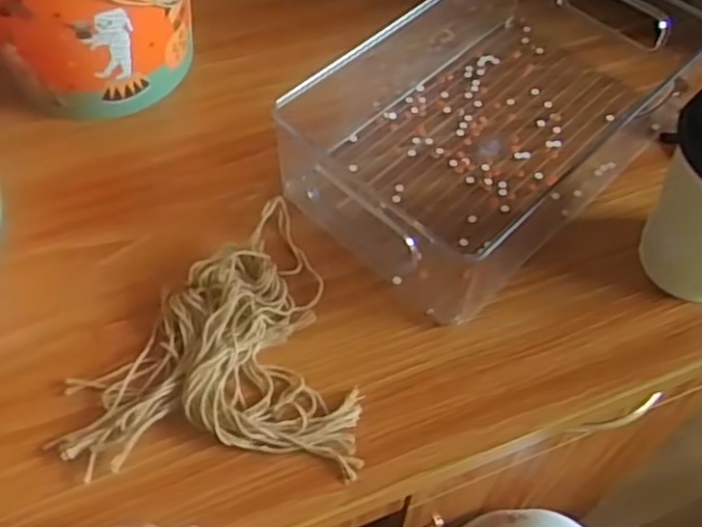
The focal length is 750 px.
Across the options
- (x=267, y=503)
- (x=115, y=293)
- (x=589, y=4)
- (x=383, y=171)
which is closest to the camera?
(x=267, y=503)

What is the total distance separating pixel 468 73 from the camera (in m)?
0.547

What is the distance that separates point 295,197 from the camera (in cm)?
47.2

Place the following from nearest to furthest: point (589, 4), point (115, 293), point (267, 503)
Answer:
point (267, 503)
point (115, 293)
point (589, 4)

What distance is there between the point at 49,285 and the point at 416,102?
27.2cm

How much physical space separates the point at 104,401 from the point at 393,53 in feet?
1.017

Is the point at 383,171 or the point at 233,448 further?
the point at 383,171

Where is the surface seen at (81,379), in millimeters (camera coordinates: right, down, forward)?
(-148, 64, 409)

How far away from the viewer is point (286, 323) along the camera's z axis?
1.405 feet

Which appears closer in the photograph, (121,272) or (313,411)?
(313,411)

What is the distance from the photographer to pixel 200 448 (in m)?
0.386

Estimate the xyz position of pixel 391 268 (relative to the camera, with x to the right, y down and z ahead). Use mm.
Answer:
(24, 3, 444)

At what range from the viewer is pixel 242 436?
386mm

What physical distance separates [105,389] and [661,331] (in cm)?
31.3

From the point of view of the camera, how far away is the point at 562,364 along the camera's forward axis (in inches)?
17.74

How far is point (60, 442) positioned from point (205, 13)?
377mm

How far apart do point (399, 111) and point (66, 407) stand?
0.289 m

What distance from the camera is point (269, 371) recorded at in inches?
16.28

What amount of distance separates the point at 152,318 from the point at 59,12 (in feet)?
0.608

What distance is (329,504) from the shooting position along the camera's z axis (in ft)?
1.247

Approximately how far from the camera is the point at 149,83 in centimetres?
51.4

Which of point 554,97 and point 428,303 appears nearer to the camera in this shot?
point 428,303

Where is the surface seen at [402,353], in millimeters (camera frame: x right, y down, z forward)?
(30, 52, 435)
